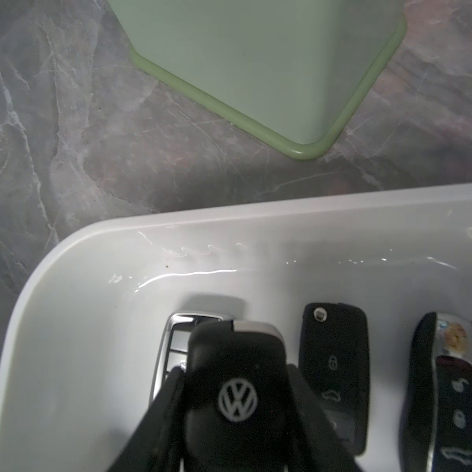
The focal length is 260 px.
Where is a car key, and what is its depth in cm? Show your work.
Pixel: (235, 392)
Edges: (184, 396), (290, 396)
Span in the image = 290 - 184 = 106 px
Actual span ≈ 3.0 cm
Distance from the camera = focal length * actual span / span in the image = 260 * 3.0 / 106 = 7.4 cm
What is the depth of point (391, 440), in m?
0.13
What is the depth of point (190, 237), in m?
0.13
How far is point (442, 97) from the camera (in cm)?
16.9
